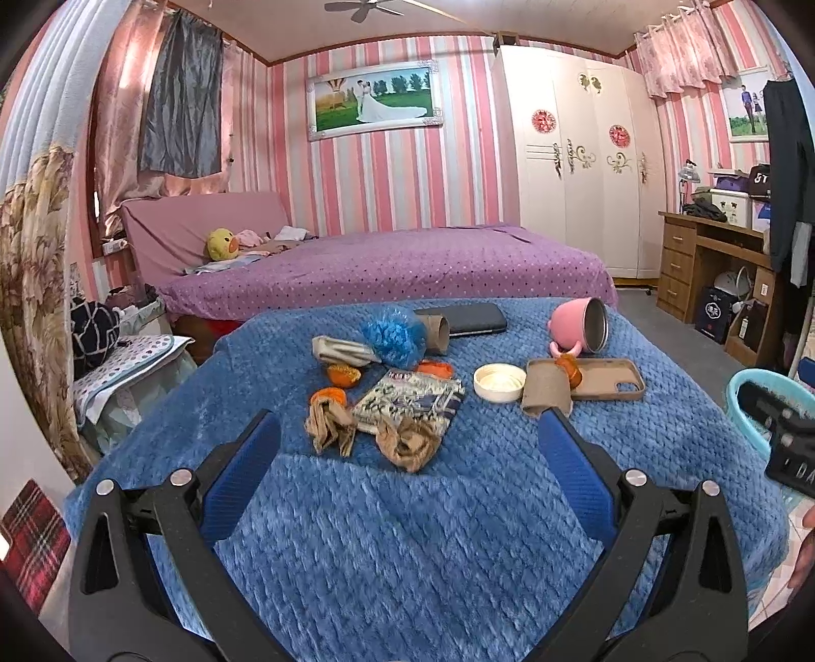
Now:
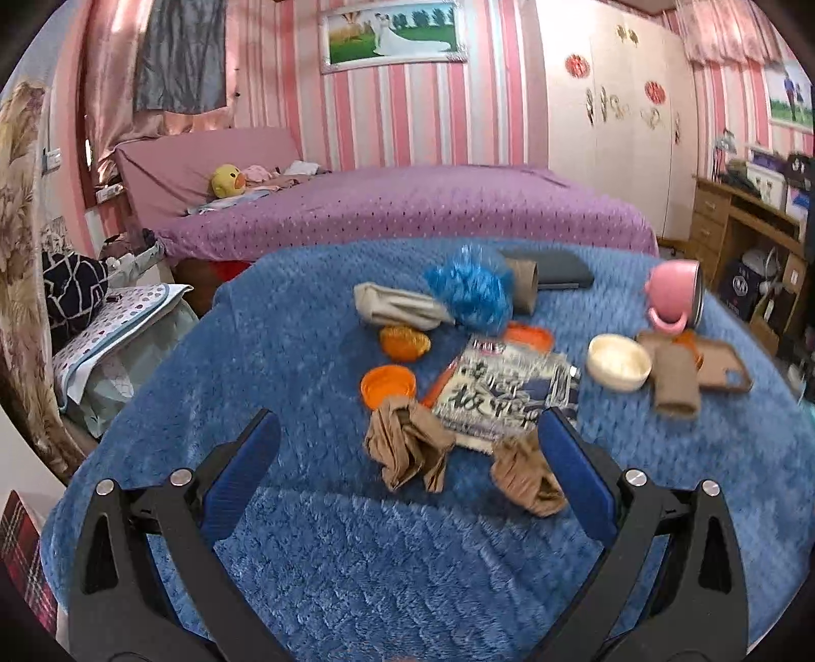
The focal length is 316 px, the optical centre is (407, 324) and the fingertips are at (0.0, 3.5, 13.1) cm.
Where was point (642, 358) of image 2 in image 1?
[520, 377]
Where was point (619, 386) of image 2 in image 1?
[498, 398]
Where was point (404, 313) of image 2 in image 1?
[343, 355]
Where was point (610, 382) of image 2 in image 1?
[491, 395]
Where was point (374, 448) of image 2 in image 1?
[308, 427]
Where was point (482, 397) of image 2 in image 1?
[384, 404]
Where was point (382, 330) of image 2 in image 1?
[329, 367]
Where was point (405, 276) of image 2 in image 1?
[356, 332]
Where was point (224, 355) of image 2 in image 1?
[223, 383]
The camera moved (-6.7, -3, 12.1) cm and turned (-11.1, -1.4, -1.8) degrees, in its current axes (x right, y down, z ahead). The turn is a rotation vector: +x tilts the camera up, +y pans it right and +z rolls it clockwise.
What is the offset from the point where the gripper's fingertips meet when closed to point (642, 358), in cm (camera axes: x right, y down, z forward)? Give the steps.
In image 1: (520, 377)
Lens distortion: too large to triangulate
Depth ≈ 21.3 cm
Right of the camera ≈ 20.1 cm
Down from the camera ≈ 2.9 cm
From the fingertips = (right, down, depth) − fingertips = (20.1, 2.9, 21.3) − (0.0, 3.5, 13.1) = (20.1, -0.6, 8.2) cm
Between the fingers? no
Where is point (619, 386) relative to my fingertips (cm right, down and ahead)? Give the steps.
In image 1: (498, 398)
Lens distortion: too large to triangulate
Depth ≈ 20.1 cm
Right of the camera ≈ 16.5 cm
Down from the camera ≈ 4.8 cm
From the fingertips = (right, down, depth) − fingertips = (16.5, 4.8, 20.1) − (0.0, 3.5, 13.1) = (16.5, 1.3, 7.0) cm
Between the fingers? no
